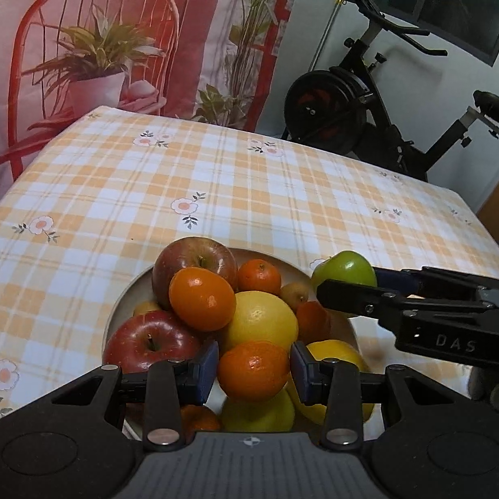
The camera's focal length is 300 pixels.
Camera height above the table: 215 millimetres.
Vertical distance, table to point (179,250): 61 millimetres.
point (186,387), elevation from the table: 112 millimetres.
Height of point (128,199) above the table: 0 millimetres.
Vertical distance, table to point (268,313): 59 millimetres.
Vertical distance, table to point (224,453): 148 millimetres.
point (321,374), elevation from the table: 119 millimetres.
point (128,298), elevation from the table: 23 millimetres.
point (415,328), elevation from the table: 119 millimetres.
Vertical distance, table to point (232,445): 148 millimetres.
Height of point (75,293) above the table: 0 millimetres.
